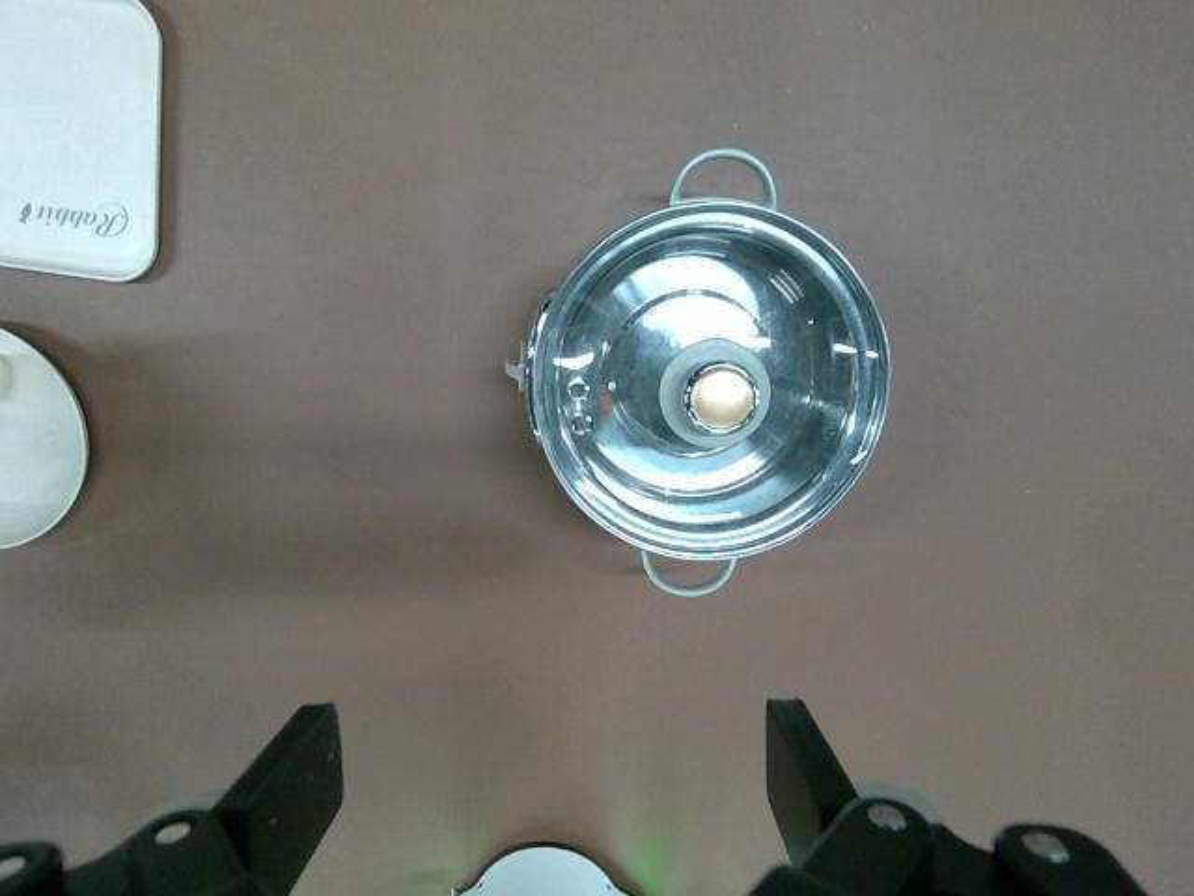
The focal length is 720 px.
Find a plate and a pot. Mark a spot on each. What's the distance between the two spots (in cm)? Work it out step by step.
Plate: pixel (43, 428), depth: about 60.8 cm
Pot: pixel (698, 372), depth: about 43.8 cm
Offset across the image: about 53.4 cm
Depth offset = 60.8 - 43.8 = 17.0 cm
Distance = sqrt(offset across the image^2 + depth offset^2) = sqrt(53.4^2 + 17.0^2) = 56.0 cm
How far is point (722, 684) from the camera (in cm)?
67.0
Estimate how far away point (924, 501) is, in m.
0.637
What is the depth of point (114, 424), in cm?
62.3
